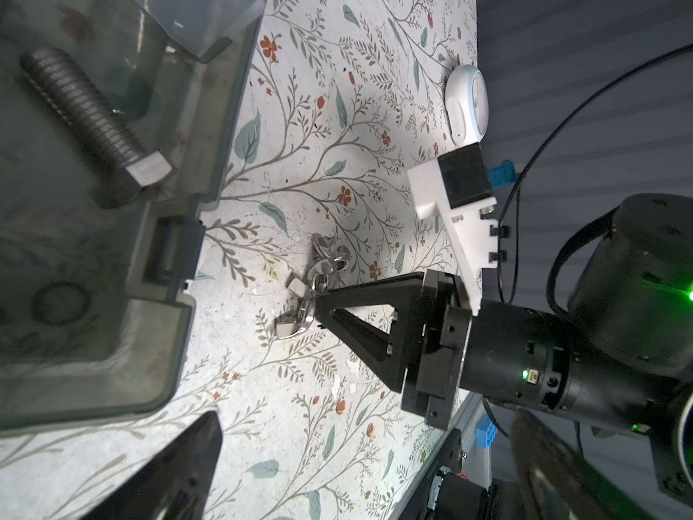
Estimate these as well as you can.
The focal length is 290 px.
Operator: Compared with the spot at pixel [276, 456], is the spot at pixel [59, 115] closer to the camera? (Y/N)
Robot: Y
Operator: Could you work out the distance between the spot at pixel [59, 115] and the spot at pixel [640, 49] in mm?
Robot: 684
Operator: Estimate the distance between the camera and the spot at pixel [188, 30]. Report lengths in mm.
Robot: 139
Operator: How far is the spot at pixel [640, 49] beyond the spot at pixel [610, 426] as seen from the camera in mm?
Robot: 266
